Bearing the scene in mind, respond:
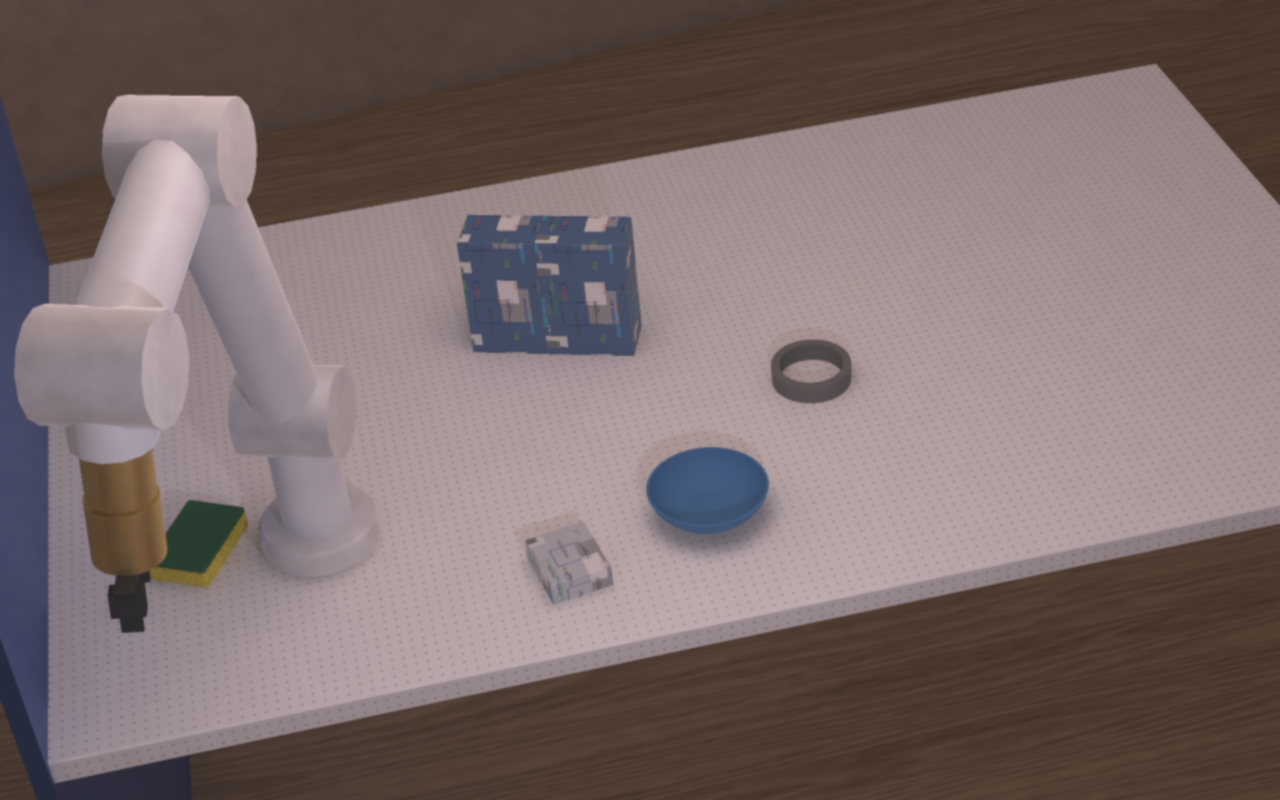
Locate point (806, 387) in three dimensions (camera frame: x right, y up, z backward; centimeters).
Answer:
(19.4, 1.5, -250.5)

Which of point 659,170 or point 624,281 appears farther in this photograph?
point 659,170

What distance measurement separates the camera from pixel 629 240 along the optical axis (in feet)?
8.40

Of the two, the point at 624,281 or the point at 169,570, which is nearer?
the point at 169,570

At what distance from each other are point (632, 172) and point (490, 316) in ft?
1.44

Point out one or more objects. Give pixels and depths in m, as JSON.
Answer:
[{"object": "box", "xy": [568, 562], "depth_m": 2.288}, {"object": "sponge", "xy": [200, 543], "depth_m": 2.361}]

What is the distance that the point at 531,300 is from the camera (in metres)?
2.59

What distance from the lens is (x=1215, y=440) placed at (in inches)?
94.83

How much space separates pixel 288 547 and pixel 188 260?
1.796 feet

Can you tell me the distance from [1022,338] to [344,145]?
8.519ft

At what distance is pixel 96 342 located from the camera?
1714 mm

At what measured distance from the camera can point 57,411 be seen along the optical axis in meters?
1.73

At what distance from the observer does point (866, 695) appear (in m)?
3.39

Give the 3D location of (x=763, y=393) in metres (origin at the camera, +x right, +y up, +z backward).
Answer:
(0.146, 0.008, -2.541)

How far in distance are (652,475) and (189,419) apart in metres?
0.60

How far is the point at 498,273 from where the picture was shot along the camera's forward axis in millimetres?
2571

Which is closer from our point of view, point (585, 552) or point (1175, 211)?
point (585, 552)

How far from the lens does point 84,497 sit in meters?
1.82
